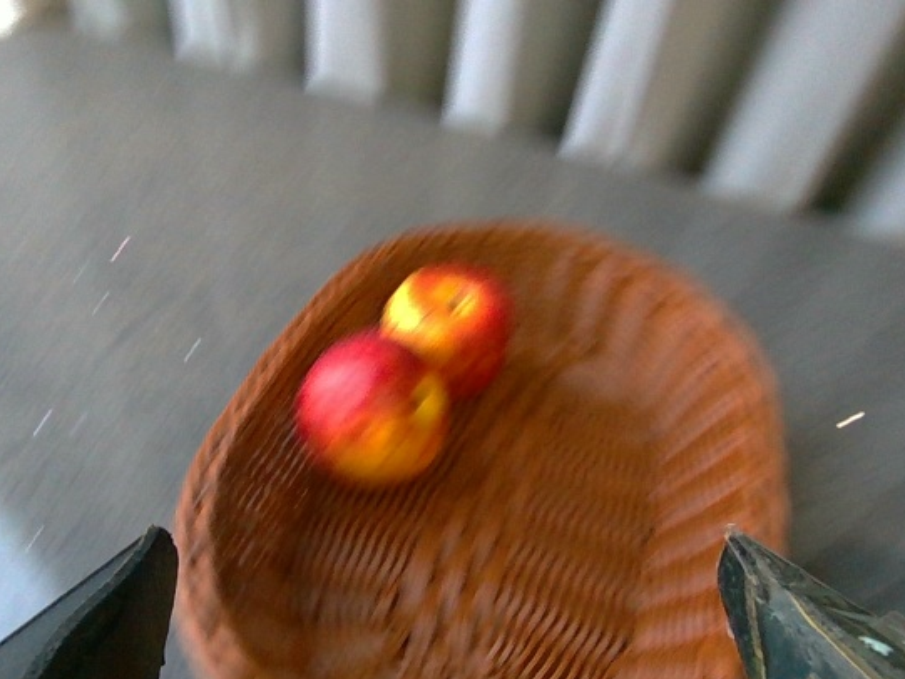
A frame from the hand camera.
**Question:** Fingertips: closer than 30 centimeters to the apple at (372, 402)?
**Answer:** Yep.

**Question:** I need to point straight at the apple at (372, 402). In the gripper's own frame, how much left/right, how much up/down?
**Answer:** 1.2 centimeters left, then 7.1 centimeters down.

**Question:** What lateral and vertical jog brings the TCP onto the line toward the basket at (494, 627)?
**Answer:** 4.1 centimeters right, then 15.7 centimeters down.

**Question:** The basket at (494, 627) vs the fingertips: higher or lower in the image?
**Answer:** Lower.

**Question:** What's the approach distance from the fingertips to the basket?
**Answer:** 12.5 centimeters.

